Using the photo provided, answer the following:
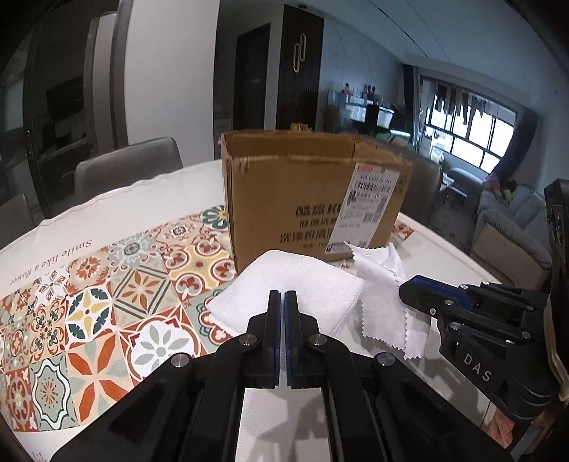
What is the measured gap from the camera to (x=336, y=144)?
33.9 cm

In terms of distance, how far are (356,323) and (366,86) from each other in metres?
4.02

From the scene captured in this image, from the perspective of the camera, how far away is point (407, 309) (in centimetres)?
14.8

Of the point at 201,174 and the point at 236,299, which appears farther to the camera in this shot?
the point at 201,174

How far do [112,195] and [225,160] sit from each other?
474 mm

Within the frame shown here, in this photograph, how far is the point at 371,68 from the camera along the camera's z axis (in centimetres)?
265.0

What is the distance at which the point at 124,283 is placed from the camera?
238 millimetres

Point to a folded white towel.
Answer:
[292,288]

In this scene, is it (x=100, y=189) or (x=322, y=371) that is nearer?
(x=322, y=371)

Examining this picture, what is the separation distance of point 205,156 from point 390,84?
159.84 inches

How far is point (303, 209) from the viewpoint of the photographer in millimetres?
230

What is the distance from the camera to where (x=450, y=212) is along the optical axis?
2260mm

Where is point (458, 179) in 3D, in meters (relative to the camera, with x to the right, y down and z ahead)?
(2.912, -1.028, 2.618)

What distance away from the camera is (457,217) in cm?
216.4

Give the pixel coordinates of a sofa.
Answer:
[512,227]

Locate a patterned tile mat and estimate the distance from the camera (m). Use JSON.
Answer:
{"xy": [107, 302], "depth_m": 0.209}

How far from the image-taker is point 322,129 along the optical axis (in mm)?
2804

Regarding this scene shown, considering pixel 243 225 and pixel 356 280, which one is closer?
pixel 356 280

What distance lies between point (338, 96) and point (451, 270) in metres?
3.17

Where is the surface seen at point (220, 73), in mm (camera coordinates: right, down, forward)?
(-1063, -2920, 2856)
